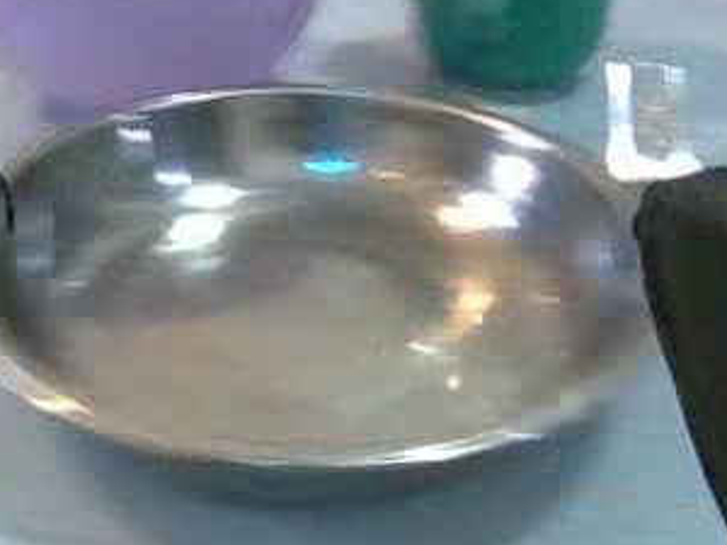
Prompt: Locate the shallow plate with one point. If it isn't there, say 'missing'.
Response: 311,270

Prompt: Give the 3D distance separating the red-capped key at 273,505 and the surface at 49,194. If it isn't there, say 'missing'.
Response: missing

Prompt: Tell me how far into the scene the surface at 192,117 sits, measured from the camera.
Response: ~28 centimeters.

